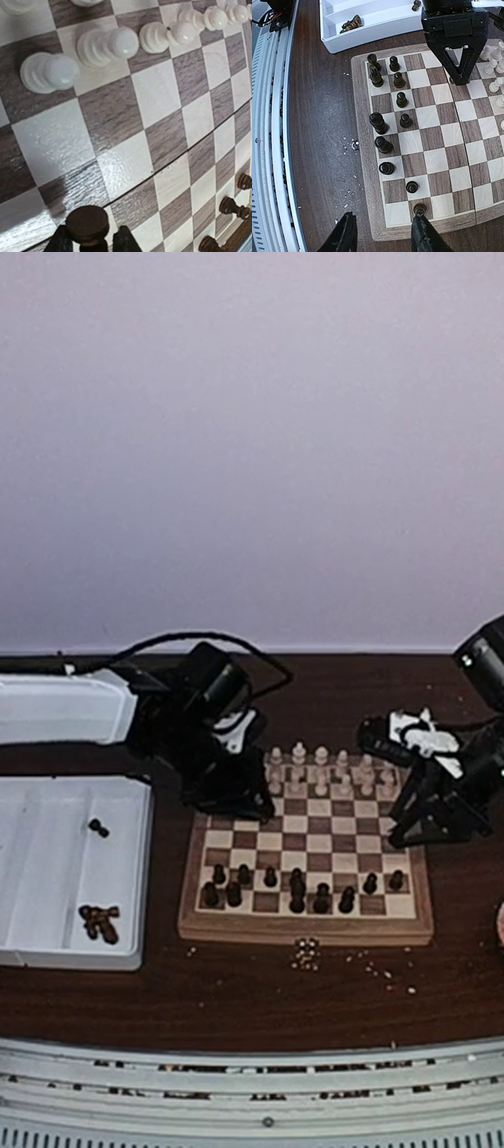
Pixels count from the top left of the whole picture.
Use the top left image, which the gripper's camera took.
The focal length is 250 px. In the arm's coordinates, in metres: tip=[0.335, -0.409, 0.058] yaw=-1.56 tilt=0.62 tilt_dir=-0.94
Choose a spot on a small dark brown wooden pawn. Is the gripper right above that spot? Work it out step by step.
Small dark brown wooden pawn: at (89, 222)
Going straight down, the gripper lands at: (93, 236)
Offset right in the image ~ -0.005 m
Offset up in the image ~ 0.011 m
Image right, in the arm's axes = (cos(yaw), sin(yaw)) = (cos(-1.56), sin(-1.56)) = (0.011, -1.000)
Image up, in the arm's axes = (-sin(yaw), cos(yaw)) = (1.000, 0.011)
Move = offset right * image right + offset up * image up = -0.005 * (0.011, -1.000) + 0.011 * (1.000, 0.011) = (0.011, 0.005) m
New position = tip + move = (0.335, -0.409) + (0.011, 0.005) = (0.346, -0.404) m
Length of the move = sqrt(0.011**2 + 0.005**2) = 0.012 m
Lined up (within 0.02 m)? 0.012 < 0.02, so yes
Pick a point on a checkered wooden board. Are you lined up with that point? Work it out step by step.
Checkered wooden board: at (68, 136)
Going straight down, the gripper lands at: (93, 236)
Offset right in the image ~ -0.001 m
Offset up in the image ~ 0.039 m
Image right, in the arm's axes = (cos(yaw), sin(yaw)) = (cos(-1.56), sin(-1.56)) = (0.011, -1.000)
Image up, in the arm's axes = (-sin(yaw), cos(yaw)) = (1.000, 0.011)
Move = offset right * image right + offset up * image up = -0.001 * (0.011, -1.000) + 0.039 * (1.000, 0.011) = (0.039, 0.001) m
New position = tip + move = (0.335, -0.409) + (0.039, 0.001) = (0.374, -0.408) m
Length of the move = sqrt(0.039**2 + 0.001**2) = 0.039 m
Lined up (within 0.02 m)? 0.039 >= 0.02, so no
